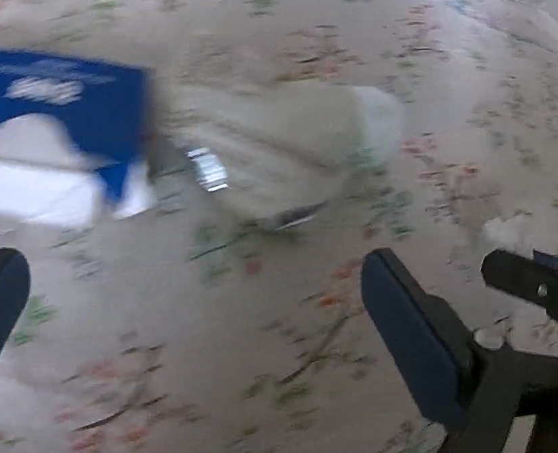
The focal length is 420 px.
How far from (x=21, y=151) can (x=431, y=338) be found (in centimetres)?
15.1

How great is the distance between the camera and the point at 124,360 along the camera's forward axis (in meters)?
0.149

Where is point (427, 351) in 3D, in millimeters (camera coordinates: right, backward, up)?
(33, -85, -28)

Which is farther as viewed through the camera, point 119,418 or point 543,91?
point 543,91

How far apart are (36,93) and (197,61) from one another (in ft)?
0.226

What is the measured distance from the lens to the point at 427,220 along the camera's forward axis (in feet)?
0.748

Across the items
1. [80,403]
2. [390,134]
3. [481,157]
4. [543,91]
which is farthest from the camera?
[543,91]

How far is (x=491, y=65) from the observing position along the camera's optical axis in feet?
1.015

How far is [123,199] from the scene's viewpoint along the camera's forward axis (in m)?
0.150

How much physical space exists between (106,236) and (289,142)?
0.084 metres

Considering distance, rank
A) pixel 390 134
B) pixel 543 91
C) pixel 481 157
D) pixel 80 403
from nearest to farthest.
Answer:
pixel 80 403 < pixel 390 134 < pixel 481 157 < pixel 543 91

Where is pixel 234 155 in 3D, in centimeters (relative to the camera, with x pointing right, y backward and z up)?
(-1.7, -15.7, 2.7)

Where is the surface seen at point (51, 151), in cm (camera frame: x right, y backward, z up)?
(-8.5, -13.9, 2.6)

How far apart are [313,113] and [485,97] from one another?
0.192 meters

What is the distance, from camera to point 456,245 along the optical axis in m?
0.230

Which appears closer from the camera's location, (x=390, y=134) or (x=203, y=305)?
(x=203, y=305)

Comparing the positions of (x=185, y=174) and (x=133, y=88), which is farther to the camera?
(x=185, y=174)

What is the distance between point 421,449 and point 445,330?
0.473 feet

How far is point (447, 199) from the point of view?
239 mm

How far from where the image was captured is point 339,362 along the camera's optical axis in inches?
7.23

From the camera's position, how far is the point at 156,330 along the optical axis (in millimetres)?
158

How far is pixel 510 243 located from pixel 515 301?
0.127 feet

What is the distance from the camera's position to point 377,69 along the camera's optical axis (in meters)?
0.253
